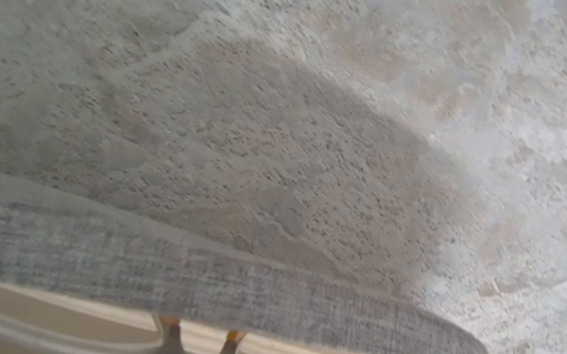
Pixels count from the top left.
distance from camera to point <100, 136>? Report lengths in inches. 5.5 in
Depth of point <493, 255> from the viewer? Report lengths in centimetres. 16.5 cm
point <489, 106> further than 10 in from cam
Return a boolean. false
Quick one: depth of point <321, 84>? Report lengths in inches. 5.6 in
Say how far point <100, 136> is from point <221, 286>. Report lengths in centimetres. 6.2 cm
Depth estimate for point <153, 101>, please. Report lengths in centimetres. 13.9 cm
